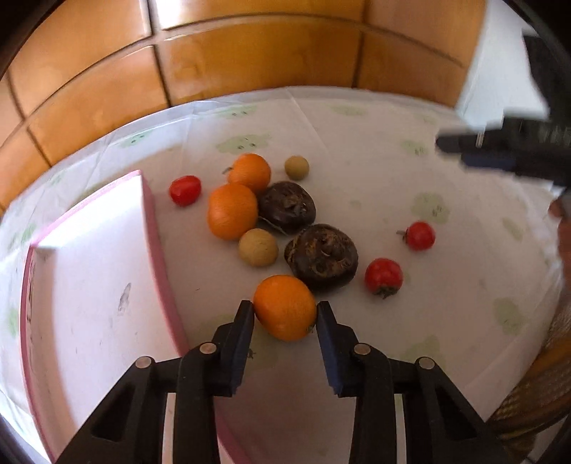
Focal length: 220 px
**Estimate depth: point (390,282). (Unit: centimetres) Just the number.**
12.7

**What's the depth to point (217,210) in centimetres? Just the number.**
13.8

**distance point (414,125) and point (199,192)
(Unit: centimetres) Just the number.**
36.4

**From the camera's point of view, how much farther is point (199,192) than point (371,305) in centimetres? Just the number.**
3.9

**Compare the depth of point (414,125) and point (270,377). Which is farther?**
point (414,125)

**What is the depth value of point (253,267) in centimetres? Just the number.**
15.4

**how far is it point (371,305) to point (390,282)
(Unit: centimetres) Just the number.**
2.4

